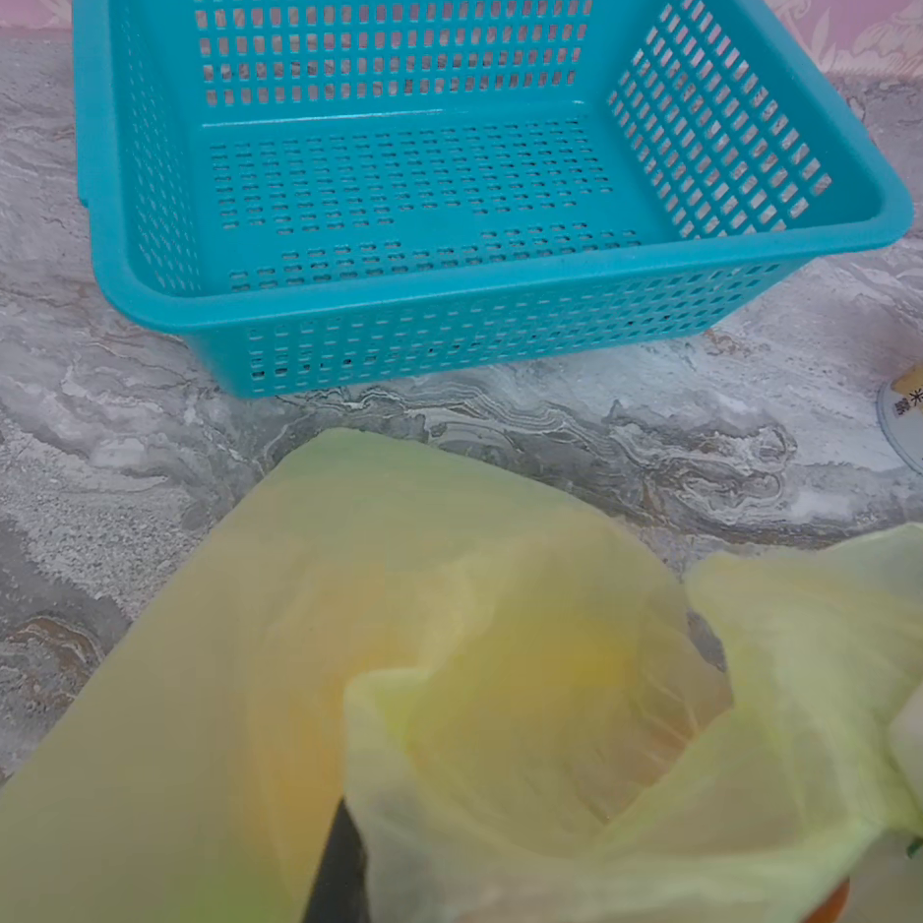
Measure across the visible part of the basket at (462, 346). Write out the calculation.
True span ≈ 35.7 cm
Edges: (78, 152), (872, 140)
Span in pixels = √((872 − 78)² + (152 − 140)²) = 794 px
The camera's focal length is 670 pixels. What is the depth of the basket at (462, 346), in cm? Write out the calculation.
Distance from the camera = focal length × true span ÷ span in pixels = 670 × 35.7 ÷ 794 = 30.1 cm
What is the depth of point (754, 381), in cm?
37.7
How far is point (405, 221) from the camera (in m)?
0.401
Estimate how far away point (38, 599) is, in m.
0.282
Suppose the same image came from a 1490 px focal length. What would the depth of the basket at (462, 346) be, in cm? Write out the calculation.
Distance from the camera = focal length × true span ÷ span in pixels = 1490 × 35.7 ÷ 794 = 67.0 cm
